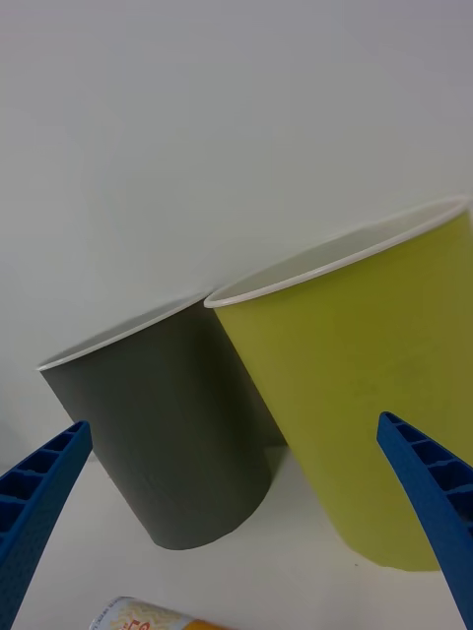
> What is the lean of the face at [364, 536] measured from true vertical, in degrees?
approx. 4 degrees
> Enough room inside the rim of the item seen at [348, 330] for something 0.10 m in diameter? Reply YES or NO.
YES
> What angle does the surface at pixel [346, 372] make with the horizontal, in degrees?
approx. 81 degrees
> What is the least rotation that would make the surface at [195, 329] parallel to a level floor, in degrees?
approx. 82 degrees
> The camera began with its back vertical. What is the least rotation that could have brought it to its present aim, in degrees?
approx. 9 degrees
